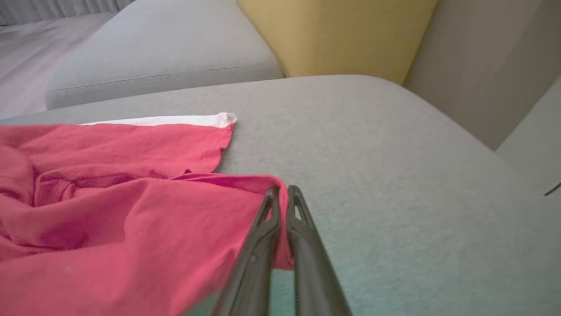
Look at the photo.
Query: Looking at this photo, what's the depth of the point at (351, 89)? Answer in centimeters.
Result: Its depth is about 34.2 cm.
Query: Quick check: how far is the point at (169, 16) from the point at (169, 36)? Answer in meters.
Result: I get 0.218 m.
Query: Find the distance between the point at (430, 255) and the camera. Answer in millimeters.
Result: Close to 160 mm.
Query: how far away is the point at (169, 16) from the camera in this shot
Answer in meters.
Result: Roughly 0.688 m from the viewpoint.
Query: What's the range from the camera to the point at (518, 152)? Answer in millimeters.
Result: About 561 mm.
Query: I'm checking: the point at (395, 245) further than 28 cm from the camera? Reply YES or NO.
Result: NO
